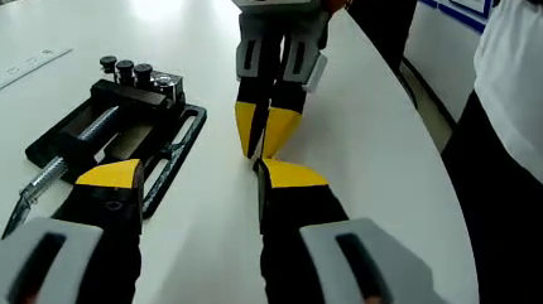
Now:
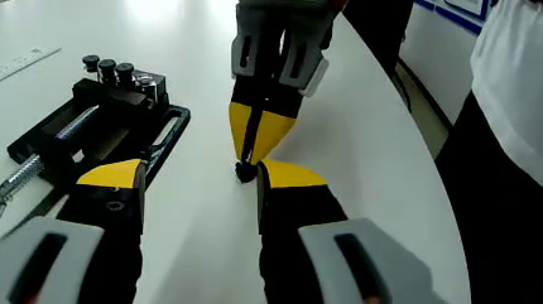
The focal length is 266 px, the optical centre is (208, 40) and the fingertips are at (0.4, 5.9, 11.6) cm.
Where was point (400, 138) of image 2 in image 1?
[405, 134]
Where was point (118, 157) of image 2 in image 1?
[135, 156]
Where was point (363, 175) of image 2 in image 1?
[368, 172]
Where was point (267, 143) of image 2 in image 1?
[274, 140]
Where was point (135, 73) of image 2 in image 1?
[154, 74]
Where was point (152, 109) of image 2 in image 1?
[170, 108]
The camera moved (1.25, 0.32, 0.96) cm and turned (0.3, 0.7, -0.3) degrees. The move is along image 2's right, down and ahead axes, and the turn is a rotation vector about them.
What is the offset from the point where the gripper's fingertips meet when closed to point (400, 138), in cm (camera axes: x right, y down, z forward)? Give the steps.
In image 1: (405, 134)
Lens distortion: too large to triangulate
Estimated depth ≈ 23.6 cm
Right of the camera ≈ 22.6 cm
Down from the camera ≈ 11.4 cm
Offset = (right, down, depth) - fingertips = (22.6, 11.4, 23.6) - (0.4, 5.9, 11.6) = (22.2, 5.5, 12.0) cm
Between the fingers? no
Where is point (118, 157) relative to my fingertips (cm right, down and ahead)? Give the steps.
In image 1: (135, 156)
Lens distortion: too large to triangulate
Estimated depth ≈ 19.3 cm
Right of the camera ≈ -7.4 cm
Down from the camera ≈ 9.5 cm
Offset = (right, down, depth) - fingertips = (-7.4, 9.5, 19.3) - (0.4, 5.9, 11.6) = (-7.8, 3.6, 7.7) cm
Between the fingers? no
